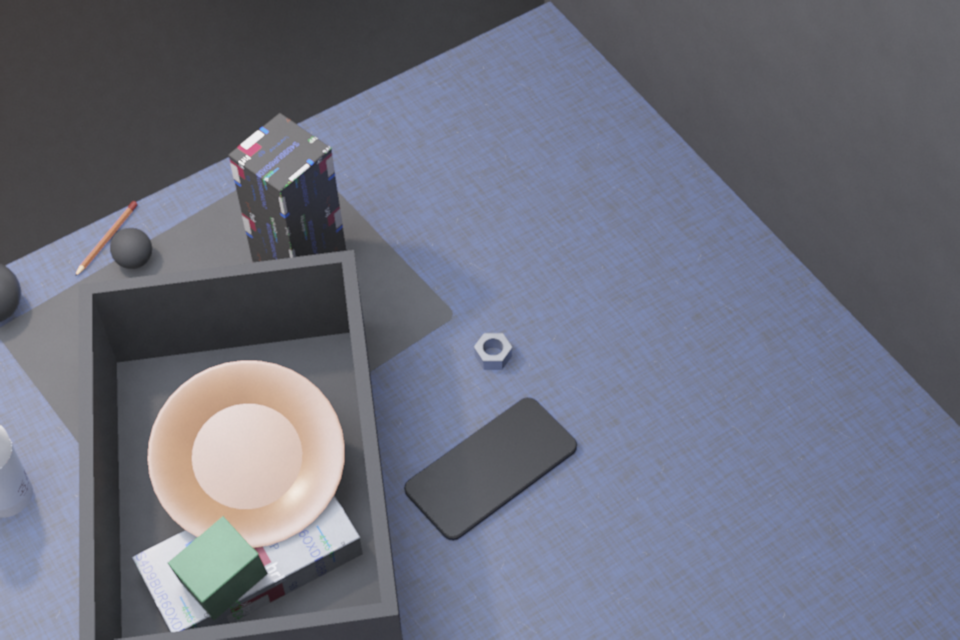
Q1. Looking at this photo, what's the depth of the nut located at (493, 343)?
[a] 1.7 meters [b] 5.6 meters [c] 10.4 meters [d] 3.1 meters
A1. [a] 1.7 meters

Q2. Measure how far the ball located at (131, 248) and pixel (552, 453) are from each other.
[a] 0.5 meters [b] 1.0 meters [c] 2.1 meters
A2. [a] 0.5 meters

Q3. How far away does the phone located at (490, 468) sit from the point where this was shot?
[a] 2.6 meters [b] 4.3 meters [c] 1.6 meters [d] 1.0 meters
A3. [c] 1.6 meters

Q4. Please report the distance between the lens and the ball located at (131, 248).
[a] 1.7 meters [b] 1.2 meters [c] 0.8 meters
A4. [a] 1.7 meters

Q5. From the nut located at (493, 343), how far is pixel (906, 381)?
[a] 0.2 meters [b] 0.7 meters [c] 0.4 meters
A5. [c] 0.4 meters

Q6. Find the depth of the plate located at (246, 451).
[a] 7.3 meters [b] 3.3 meters [c] 1.5 meters [d] 0.7 meters
A6. [c] 1.5 meters

